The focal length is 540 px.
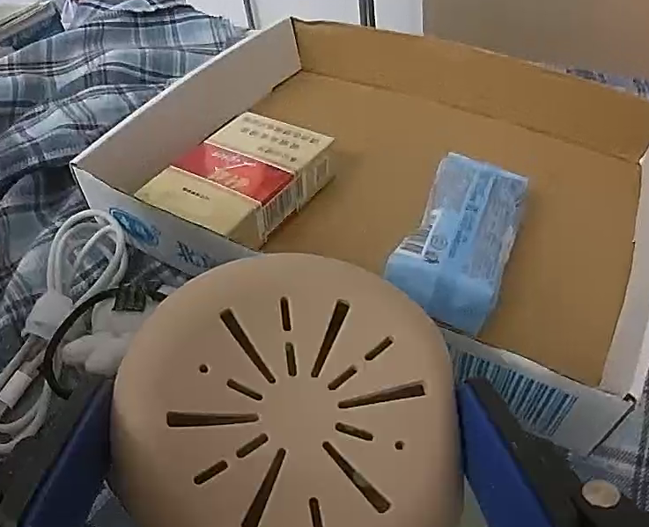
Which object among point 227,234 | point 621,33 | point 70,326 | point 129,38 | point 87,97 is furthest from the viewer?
point 621,33

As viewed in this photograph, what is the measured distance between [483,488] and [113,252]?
0.602 feet

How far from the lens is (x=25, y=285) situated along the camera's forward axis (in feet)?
0.717

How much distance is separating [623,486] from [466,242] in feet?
0.345

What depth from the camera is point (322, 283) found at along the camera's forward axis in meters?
0.122

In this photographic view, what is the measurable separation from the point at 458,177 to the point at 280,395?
0.466 ft

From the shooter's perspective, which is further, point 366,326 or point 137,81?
point 137,81

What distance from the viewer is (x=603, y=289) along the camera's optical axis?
0.681 ft

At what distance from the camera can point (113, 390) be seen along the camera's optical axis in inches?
4.19

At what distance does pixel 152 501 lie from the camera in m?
0.094

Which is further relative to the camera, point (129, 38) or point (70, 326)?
point (129, 38)

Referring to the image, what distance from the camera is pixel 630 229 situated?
0.229 meters

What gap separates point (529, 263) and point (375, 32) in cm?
16.9

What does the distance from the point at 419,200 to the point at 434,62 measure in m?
0.097

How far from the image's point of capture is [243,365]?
11.1 cm

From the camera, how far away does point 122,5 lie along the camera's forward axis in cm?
38.6

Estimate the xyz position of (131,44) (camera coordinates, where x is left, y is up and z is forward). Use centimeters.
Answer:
(15.3, 17.6, 38.9)

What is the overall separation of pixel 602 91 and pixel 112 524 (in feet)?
0.963

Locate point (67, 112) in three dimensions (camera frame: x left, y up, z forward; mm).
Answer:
(160, 94, 302)

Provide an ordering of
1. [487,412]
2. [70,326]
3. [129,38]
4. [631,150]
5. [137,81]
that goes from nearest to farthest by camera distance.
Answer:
1. [487,412]
2. [70,326]
3. [631,150]
4. [137,81]
5. [129,38]

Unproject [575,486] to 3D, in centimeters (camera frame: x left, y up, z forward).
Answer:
(-4.2, -3.7, 7.8)

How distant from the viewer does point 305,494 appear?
97 millimetres
